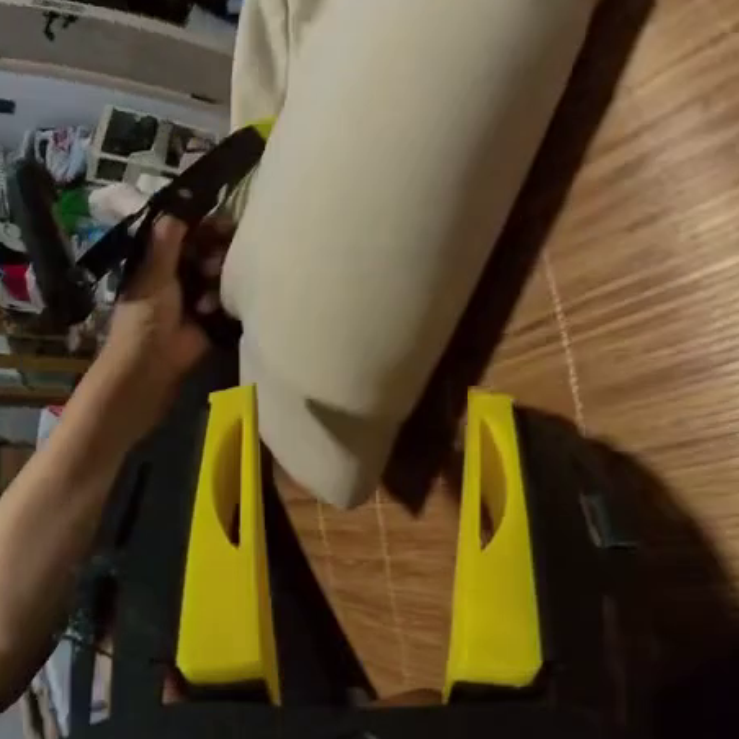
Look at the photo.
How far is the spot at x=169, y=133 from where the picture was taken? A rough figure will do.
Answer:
Around 256 centimetres
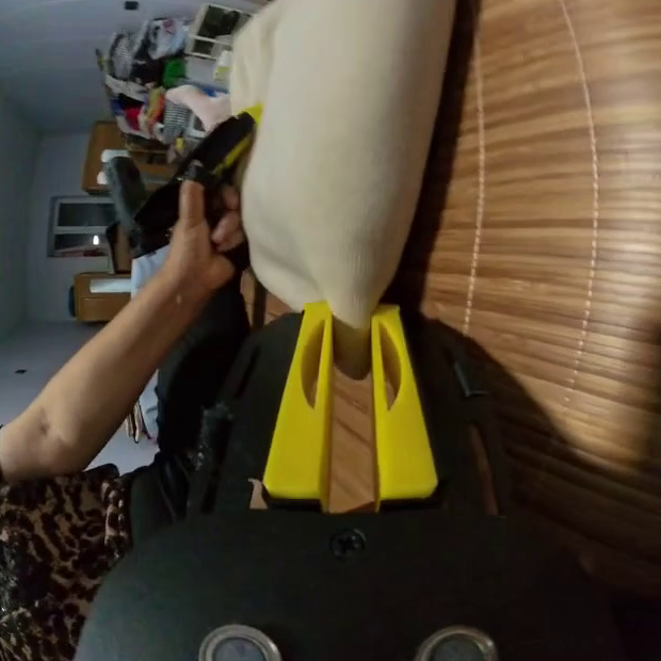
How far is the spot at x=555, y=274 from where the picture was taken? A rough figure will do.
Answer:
Around 11 centimetres
